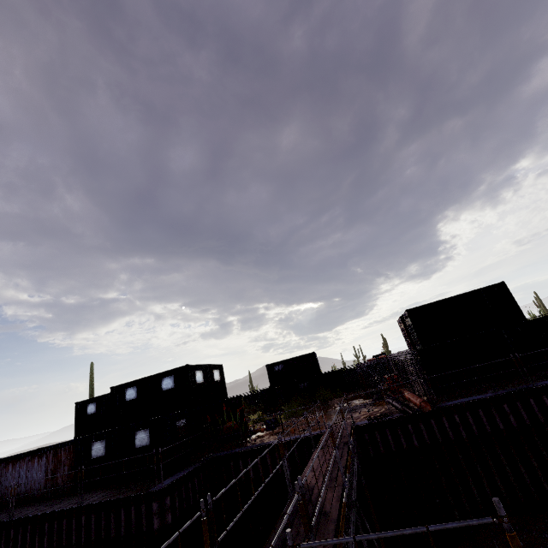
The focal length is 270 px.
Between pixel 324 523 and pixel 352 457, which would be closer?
pixel 324 523

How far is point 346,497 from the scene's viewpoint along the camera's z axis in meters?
6.41

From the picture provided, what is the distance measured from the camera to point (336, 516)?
5.45m

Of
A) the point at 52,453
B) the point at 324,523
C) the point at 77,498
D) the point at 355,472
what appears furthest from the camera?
the point at 52,453

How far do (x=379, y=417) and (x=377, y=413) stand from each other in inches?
23.5

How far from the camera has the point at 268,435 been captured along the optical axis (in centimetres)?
1678

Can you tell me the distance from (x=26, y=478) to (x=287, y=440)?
15.3 metres

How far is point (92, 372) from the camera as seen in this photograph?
30.5 meters

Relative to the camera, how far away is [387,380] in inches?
791

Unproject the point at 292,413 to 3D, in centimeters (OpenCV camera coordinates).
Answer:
(157, 1185, 2334)

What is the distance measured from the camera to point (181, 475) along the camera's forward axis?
1245 cm

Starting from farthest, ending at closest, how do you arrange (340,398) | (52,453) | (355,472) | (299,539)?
(340,398)
(52,453)
(355,472)
(299,539)

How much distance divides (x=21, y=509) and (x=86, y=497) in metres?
4.80

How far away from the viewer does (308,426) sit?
11.1m

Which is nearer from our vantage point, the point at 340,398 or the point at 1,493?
the point at 1,493

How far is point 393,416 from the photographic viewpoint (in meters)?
13.1

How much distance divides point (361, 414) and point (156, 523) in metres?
10.6

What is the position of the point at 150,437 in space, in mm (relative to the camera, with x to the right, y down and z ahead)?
(-6452, 8506, 14289)

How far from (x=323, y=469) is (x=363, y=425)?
557 cm

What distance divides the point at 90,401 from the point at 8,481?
623 centimetres

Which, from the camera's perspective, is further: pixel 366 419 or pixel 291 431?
pixel 291 431

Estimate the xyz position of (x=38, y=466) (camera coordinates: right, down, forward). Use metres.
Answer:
(-13.52, 11.02, 15.70)

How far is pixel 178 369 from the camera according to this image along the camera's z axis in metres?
17.7
